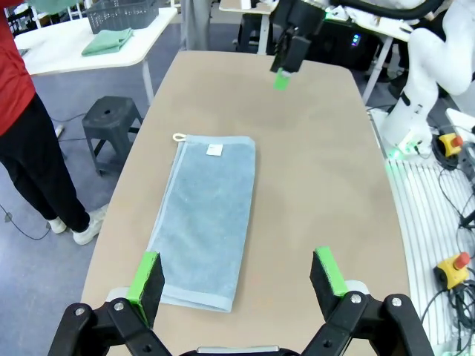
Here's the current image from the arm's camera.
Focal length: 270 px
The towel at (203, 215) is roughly 0.168m across.
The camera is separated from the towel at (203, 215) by 0.494m.
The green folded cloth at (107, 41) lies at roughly 0.835m from the camera.
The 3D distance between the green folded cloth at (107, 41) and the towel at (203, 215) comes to 0.801m.
